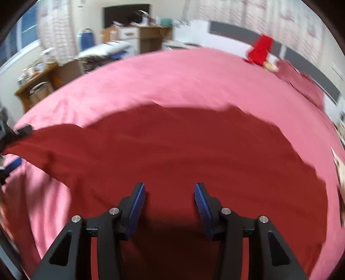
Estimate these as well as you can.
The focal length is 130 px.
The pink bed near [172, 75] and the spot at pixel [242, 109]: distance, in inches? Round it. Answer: 8
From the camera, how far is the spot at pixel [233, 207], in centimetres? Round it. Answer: 12
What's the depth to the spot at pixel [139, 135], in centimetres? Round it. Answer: 17
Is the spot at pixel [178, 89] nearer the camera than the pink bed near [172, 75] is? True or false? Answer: True
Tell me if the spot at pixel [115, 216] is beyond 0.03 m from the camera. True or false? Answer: True
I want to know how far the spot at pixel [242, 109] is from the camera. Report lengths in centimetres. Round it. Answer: 25
